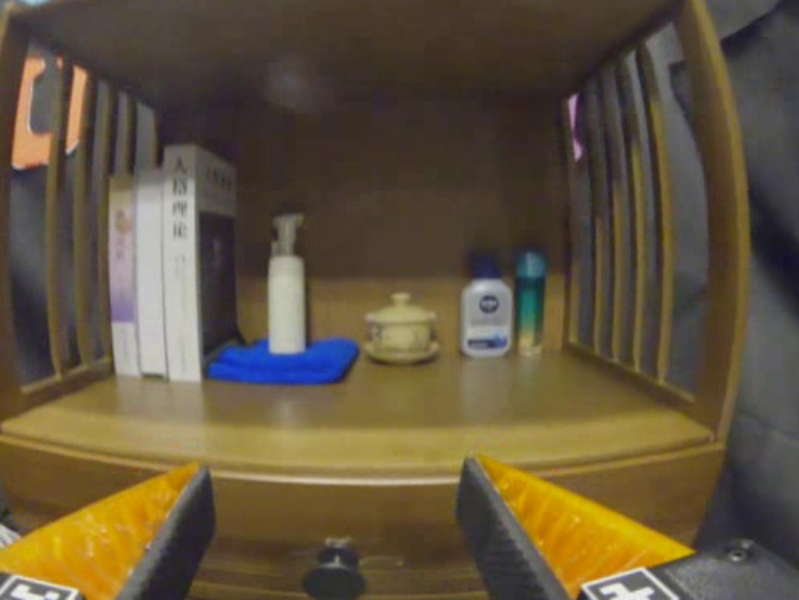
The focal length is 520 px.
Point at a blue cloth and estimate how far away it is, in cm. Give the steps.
Position in the image: (246, 364)
Opposite edges: (208, 367), (353, 360)
Span in the image = √((353 − 208)² + (367 − 360)²) = 145 px
True span ≈ 15.2 cm
Distance = focal length × true span / span in the image = 520 × 15.2 / 145 = 54.5 cm
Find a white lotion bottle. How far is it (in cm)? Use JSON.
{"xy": [289, 268], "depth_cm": 61.2}
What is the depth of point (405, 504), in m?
0.280
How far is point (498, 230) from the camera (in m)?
0.635
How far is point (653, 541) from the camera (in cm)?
8.0
